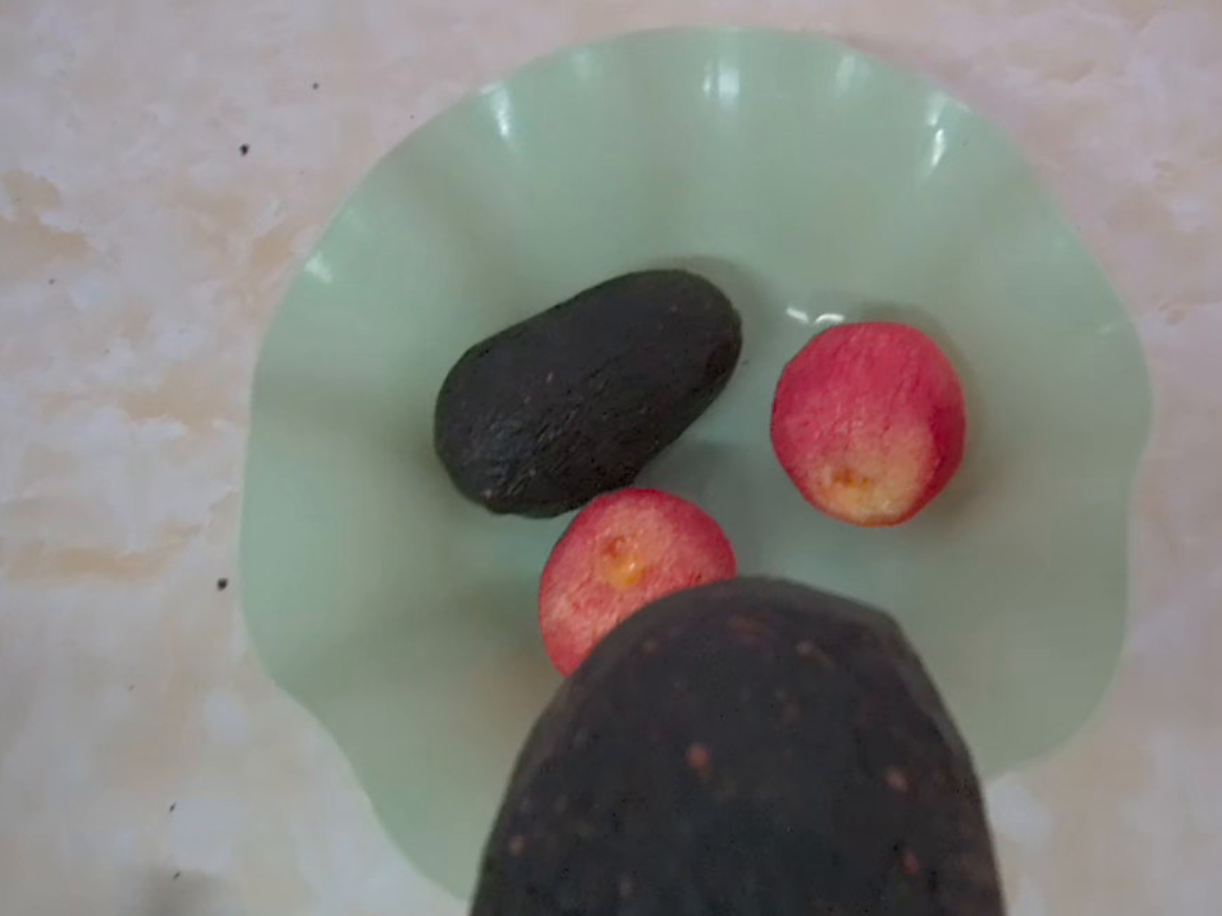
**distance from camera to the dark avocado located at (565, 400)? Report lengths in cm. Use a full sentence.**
The camera sees the dark avocado located at (565, 400) at a depth of 25.4 cm.

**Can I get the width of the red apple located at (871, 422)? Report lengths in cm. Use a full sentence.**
The red apple located at (871, 422) has a width of 5.1 cm.

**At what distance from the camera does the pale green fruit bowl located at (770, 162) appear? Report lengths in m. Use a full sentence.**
Looking through the camera, the pale green fruit bowl located at (770, 162) is about 0.278 m away.

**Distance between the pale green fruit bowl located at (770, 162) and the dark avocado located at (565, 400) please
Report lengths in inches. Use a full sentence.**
Going straight from the pale green fruit bowl located at (770, 162) to the dark avocado located at (565, 400) covers 3.6 in.

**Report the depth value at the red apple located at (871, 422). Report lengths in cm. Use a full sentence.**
The red apple located at (871, 422) is at a depth of 24.3 cm.

